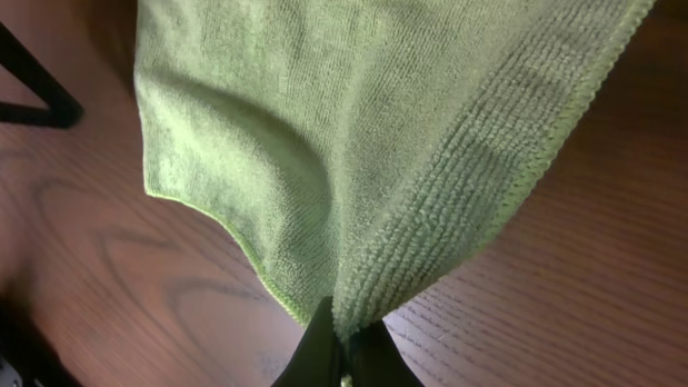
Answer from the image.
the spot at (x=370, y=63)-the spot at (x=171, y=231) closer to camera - the spot at (x=370, y=63)
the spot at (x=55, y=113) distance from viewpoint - 22.9 centimetres
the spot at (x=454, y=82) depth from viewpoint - 15.6 centimetres
